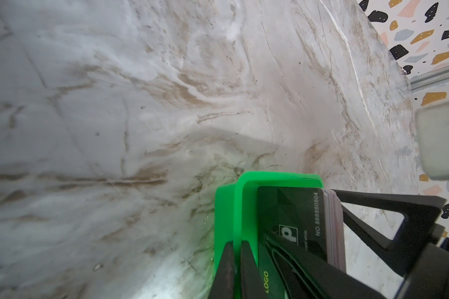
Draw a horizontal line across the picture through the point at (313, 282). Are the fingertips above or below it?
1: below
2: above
2: above
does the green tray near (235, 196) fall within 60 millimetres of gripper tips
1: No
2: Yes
2: Yes
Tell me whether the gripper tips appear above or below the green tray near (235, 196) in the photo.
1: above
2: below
2: below
